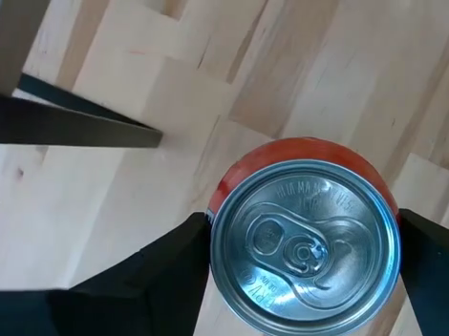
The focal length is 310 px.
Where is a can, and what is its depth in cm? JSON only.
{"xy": [307, 243], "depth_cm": 9.2}
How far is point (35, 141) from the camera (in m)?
0.09
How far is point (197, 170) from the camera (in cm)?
20.4
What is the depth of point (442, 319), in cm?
7.3
